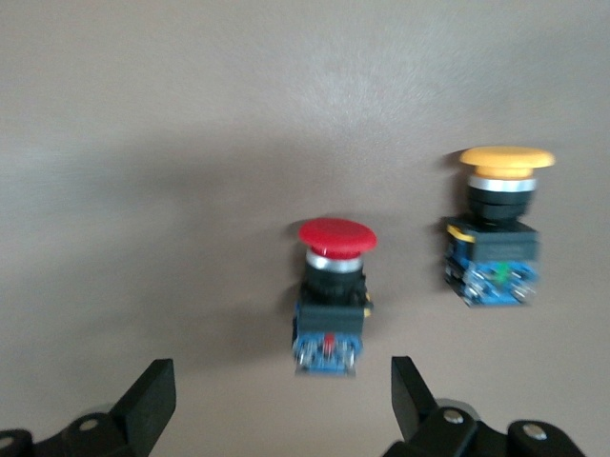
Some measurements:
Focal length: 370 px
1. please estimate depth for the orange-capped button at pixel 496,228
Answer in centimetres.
17.8 cm.
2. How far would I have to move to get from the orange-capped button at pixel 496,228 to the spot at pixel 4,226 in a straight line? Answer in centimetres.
25.0 cm.
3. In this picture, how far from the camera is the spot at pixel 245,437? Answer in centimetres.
23.3 cm.
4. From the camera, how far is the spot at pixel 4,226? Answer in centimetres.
19.0 cm.
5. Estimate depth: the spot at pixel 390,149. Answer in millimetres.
189 mm.
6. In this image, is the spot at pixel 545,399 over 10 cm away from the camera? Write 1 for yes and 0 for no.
1
